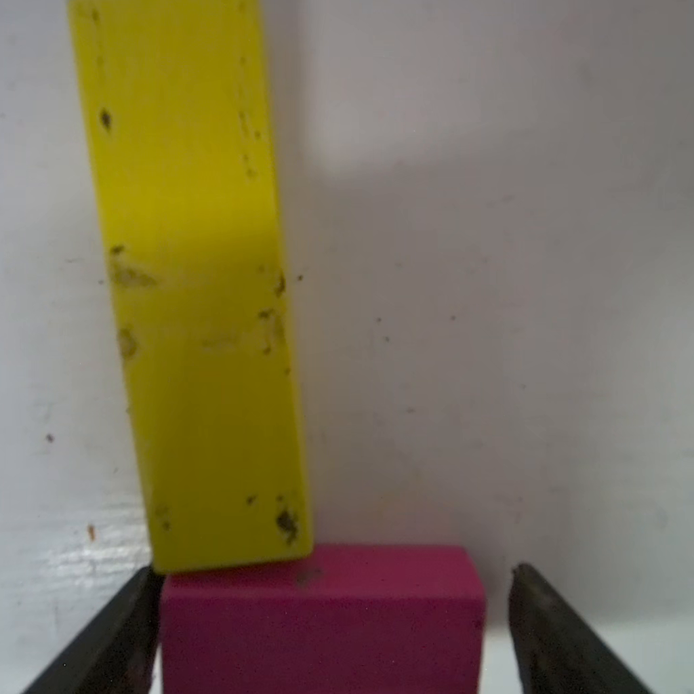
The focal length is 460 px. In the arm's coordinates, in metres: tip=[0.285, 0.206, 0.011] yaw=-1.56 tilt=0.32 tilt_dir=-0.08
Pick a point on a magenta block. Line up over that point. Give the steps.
Magenta block: at (324, 636)
Going straight down, the gripper lands at: (328, 590)
Gap right in the image ~ -0.002 m
Gap up in the image ~ 0.005 m (as if seen from straight overhead; perspective puts the point's pixel below the landing spot)
Image right, in the arm's axes = (cos(yaw), sin(yaw)) = (cos(-1.56), sin(-1.56)) = (0.011, -1.000)
Image up, in the arm's axes = (-sin(yaw), cos(yaw)) = (1.000, 0.011)
Move = gap right * image right + gap up * image up = -0.002 * (0.011, -1.000) + 0.005 * (1.000, 0.011) = (0.005, 0.002) m
New position = tip + move = (0.285, 0.206) + (0.005, 0.002) = (0.290, 0.208) m
Length of the move = sqrt(0.005**2 + 0.002**2) = 0.005 m
Already lined up (within 0.02 m)? 0.005 < 0.02, so yes
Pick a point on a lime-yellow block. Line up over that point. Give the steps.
Lime-yellow block: at (192, 280)
Going straight down, the gripper lands at: (328, 590)
Gap right in the image ~ -0.023 m
Gap up in the image ~ 0.060 m
Image right, in the arm's axes = (cos(yaw), sin(yaw)) = (cos(-1.56), sin(-1.56)) = (0.011, -1.000)
Image up, in the arm's axes = (-sin(yaw), cos(yaw)) = (1.000, 0.011)
Move = gap right * image right + gap up * image up = -0.023 * (0.011, -1.000) + 0.060 * (1.000, 0.011) = (0.060, 0.024) m
New position = tip + move = (0.285, 0.206) + (0.060, 0.024) = (0.345, 0.230) m
Length of the move = sqrt(0.060**2 + 0.024**2) = 0.065 m
Already lined up (within 0.02 m)? 0.065 >= 0.02, so no
